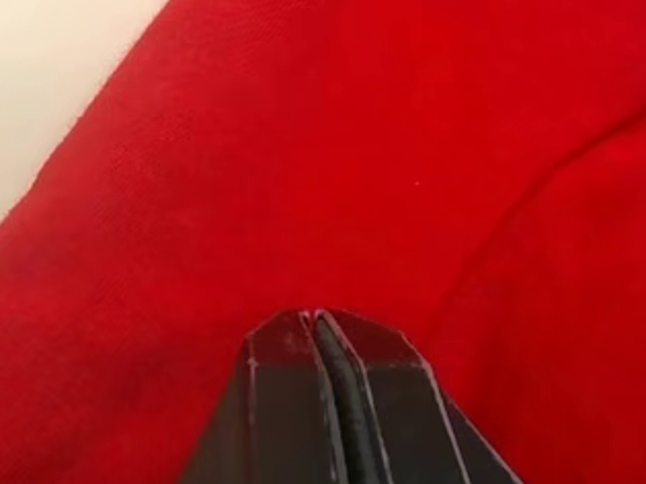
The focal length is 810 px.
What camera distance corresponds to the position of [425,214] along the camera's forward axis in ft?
0.342

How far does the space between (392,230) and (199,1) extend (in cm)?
4.0

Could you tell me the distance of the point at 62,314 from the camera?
85 millimetres

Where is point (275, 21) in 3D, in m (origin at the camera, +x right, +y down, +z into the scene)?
(-0.006, -0.029, 0.108)

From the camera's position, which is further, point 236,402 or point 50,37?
point 50,37

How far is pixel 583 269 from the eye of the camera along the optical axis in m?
0.103

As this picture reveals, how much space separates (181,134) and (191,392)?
0.032 meters

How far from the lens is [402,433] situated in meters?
0.068

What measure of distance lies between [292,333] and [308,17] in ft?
0.164

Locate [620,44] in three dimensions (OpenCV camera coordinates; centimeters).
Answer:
(4.1, -2.7, 11.8)

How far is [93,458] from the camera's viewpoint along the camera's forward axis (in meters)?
0.084

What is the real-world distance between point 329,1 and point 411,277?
40mm

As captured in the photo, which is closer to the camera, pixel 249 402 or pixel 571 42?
pixel 249 402

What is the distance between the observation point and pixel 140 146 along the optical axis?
0.318ft

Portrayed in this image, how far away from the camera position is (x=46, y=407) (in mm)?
81

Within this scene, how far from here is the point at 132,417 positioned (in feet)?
0.283

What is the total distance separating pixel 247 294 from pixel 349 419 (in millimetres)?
30

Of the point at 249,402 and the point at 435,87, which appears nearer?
the point at 249,402

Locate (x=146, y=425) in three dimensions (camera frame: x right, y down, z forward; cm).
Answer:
(-1.9, 2.0, 8.7)

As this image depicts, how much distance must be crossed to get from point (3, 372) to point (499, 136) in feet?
0.228

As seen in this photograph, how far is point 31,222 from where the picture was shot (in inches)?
3.61
